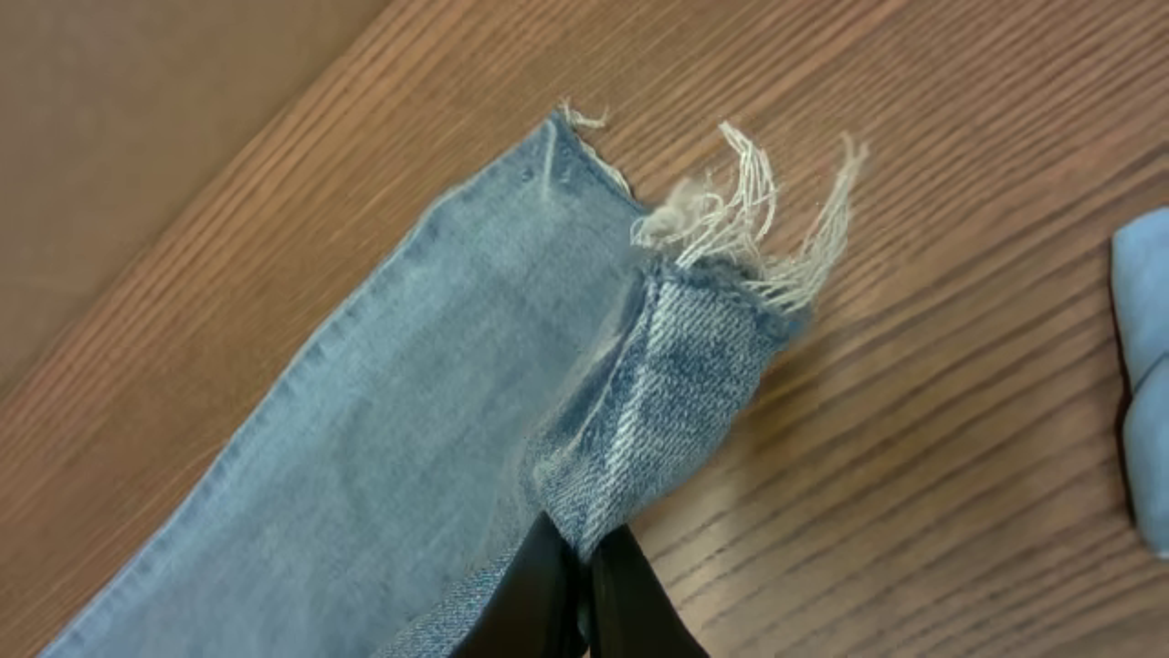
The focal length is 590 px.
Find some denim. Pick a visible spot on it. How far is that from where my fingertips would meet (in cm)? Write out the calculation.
Where the fingertips would meet: pixel (577, 544), depth ≈ 9.5 cm
Denim: pixel (1142, 238), depth ≈ 18.2 cm
Ahead = object depth − fingertip depth = 18.2 − 9.5 = 8.7 cm
Right of the fingertips ≈ 17.5 cm
Down from the fingertips ≈ -6.2 cm
Distance = √(ahead² + right² + down²) = √(8.7² + 17.5² + (-6.2)²) = 20.5 cm
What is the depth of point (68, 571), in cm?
34.3
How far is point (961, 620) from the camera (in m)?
0.193
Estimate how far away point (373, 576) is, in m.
0.271
